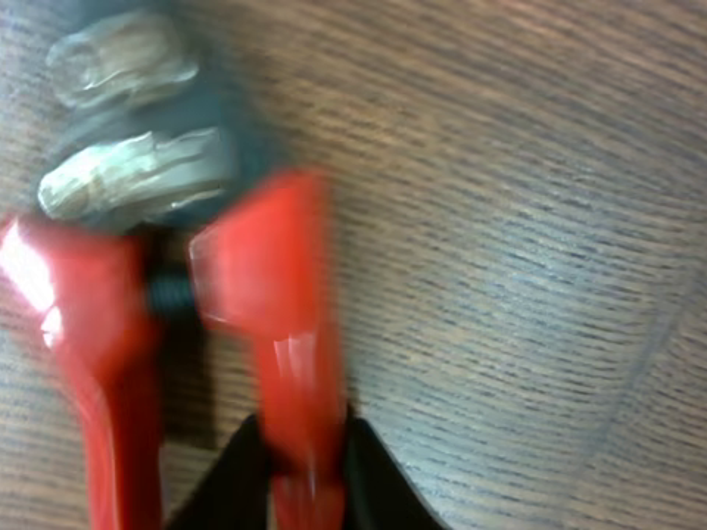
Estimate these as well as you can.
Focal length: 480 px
Query: From where this photo was taken, how far away is the spot at pixel (27, 292)?
Result: 7.2 cm
Query: Say the depth of the spot at pixel (454, 143).
Result: 8.6 cm
Query: How far into the scene is the spot at pixel (558, 408), counting from the camera?
Result: 10.4 cm
Query: does the spot at pixel (299, 44) sit further than 4 cm away from the lens
Result: yep
Query: Need depth of the spot at pixel (133, 365) from the camera.
Result: 8.0 cm
